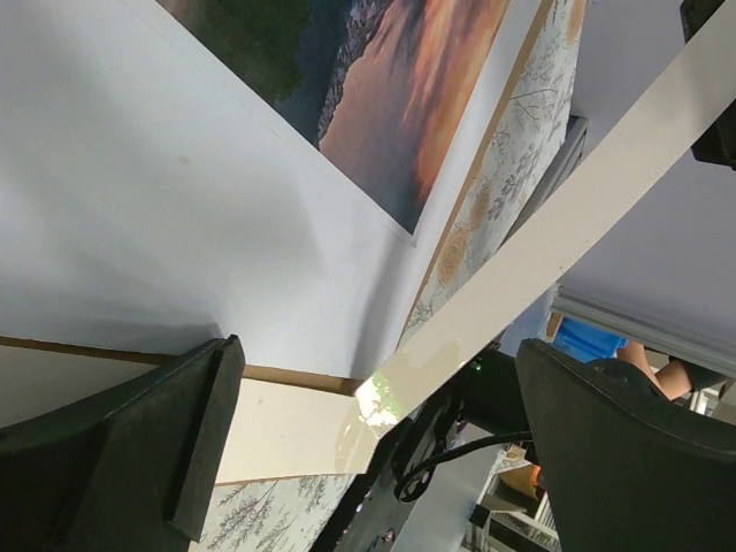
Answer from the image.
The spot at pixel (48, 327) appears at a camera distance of 4.1 in.
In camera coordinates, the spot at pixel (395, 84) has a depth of 7.2 in.
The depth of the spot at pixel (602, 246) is 25.0 in.
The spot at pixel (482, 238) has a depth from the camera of 13.7 in.
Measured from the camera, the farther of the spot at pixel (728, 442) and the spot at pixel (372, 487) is the spot at pixel (372, 487).
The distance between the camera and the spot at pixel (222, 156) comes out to 5.0 in.
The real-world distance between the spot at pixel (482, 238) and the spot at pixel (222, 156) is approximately 9.9 in.
